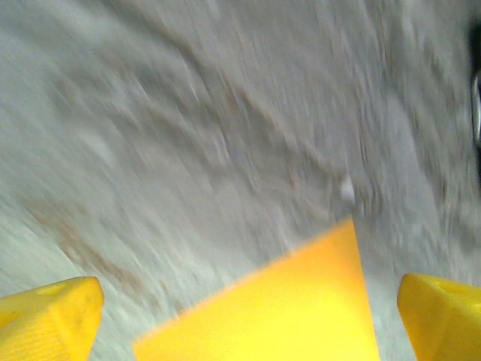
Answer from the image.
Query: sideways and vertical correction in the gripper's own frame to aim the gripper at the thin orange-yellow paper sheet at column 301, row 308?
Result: The alignment correction needed for the thin orange-yellow paper sheet at column 301, row 308 in the gripper frame is 0.041m to the right and 0.112m down.
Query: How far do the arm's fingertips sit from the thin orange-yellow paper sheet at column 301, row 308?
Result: The fingertips are 0.150m from the thin orange-yellow paper sheet at column 301, row 308.
